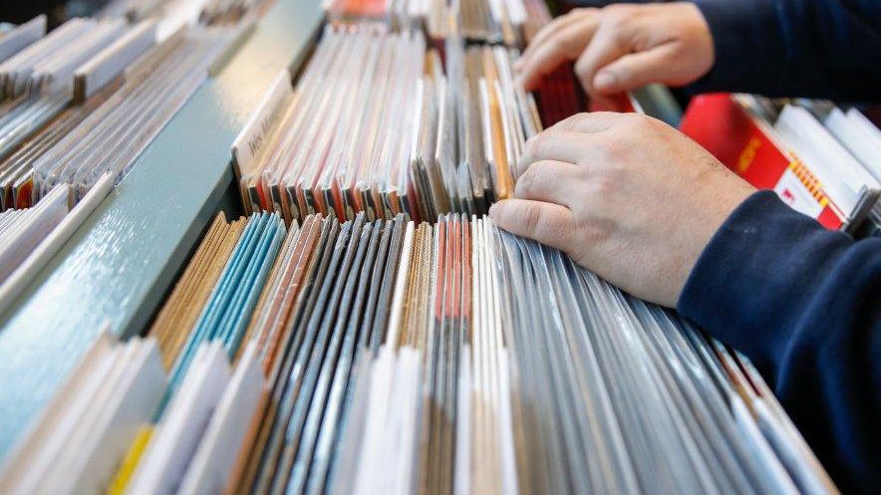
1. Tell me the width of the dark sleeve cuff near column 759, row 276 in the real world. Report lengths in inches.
3.7
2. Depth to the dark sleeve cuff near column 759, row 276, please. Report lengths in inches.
16.6
